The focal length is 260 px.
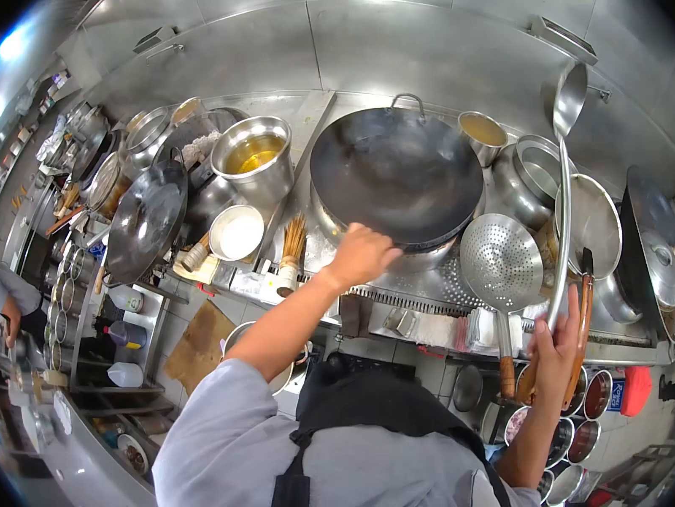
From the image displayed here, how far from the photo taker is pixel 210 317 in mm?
1440

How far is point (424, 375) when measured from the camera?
1.255 meters

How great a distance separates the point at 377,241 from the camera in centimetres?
46.2

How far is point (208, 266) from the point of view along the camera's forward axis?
0.730 m

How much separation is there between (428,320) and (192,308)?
155.6cm

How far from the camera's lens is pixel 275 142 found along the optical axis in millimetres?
728

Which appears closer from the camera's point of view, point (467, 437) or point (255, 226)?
point (467, 437)

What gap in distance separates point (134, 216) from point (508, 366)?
128.2 centimetres

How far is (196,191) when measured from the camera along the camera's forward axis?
0.806 m

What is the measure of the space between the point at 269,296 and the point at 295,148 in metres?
0.533

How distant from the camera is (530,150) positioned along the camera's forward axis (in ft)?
2.469

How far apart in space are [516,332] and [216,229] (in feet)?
2.873

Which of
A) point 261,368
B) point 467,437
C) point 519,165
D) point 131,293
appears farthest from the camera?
point 131,293

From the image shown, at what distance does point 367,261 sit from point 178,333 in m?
1.648

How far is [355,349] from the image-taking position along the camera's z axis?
1349 millimetres

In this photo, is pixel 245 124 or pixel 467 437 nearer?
pixel 467 437

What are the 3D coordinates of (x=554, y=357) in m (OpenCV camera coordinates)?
(0.289, 0.136, 0.233)

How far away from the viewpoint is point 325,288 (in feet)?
1.404

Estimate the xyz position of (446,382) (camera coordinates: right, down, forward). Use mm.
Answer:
(607, 712, 1226)

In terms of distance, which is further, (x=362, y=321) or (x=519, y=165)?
(x=519, y=165)

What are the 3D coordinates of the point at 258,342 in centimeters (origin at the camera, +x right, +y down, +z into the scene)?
(-11.8, 13.2, 35.9)

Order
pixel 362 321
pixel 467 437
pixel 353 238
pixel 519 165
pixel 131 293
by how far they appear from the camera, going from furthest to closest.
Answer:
pixel 131 293
pixel 519 165
pixel 362 321
pixel 353 238
pixel 467 437

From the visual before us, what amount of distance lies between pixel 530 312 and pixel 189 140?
1.511m
